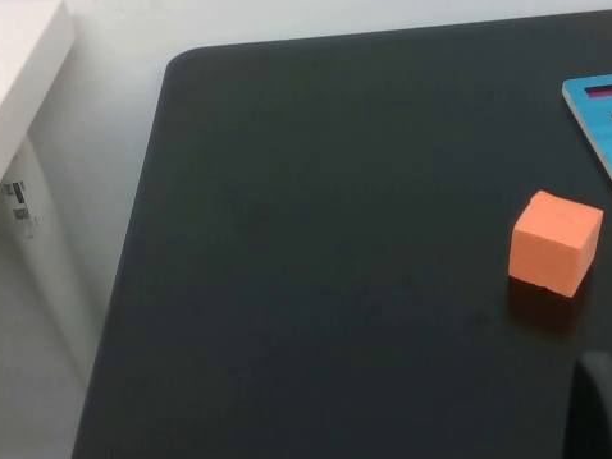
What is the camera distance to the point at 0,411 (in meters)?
1.015

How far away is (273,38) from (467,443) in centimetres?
41.8

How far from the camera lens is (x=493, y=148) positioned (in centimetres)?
51.8

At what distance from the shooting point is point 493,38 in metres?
0.629

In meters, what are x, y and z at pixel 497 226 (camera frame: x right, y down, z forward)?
(0.114, -0.002, 0.462)

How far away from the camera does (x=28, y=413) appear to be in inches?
40.30

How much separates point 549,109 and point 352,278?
212mm

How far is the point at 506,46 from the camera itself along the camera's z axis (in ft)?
2.025

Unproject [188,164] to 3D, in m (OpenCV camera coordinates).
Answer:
(-0.080, -0.045, 0.534)

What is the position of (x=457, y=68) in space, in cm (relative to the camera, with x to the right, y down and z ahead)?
(11.8, -12.5, 59.9)

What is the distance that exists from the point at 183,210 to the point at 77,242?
39.1cm

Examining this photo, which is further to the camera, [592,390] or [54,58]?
[54,58]

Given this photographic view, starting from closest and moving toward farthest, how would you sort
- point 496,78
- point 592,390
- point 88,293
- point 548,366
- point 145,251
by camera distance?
point 592,390, point 548,366, point 145,251, point 496,78, point 88,293

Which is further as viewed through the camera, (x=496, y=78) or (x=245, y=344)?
(x=496, y=78)

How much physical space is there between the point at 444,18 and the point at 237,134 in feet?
0.766

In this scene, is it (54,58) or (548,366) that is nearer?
(548,366)

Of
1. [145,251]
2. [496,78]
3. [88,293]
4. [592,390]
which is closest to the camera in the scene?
[592,390]

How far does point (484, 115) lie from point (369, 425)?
0.263m

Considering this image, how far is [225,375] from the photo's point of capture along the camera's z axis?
0.402 m

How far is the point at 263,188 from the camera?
50.5cm

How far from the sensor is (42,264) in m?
0.793

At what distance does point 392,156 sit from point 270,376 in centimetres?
18.8

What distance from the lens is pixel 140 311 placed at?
0.437 metres
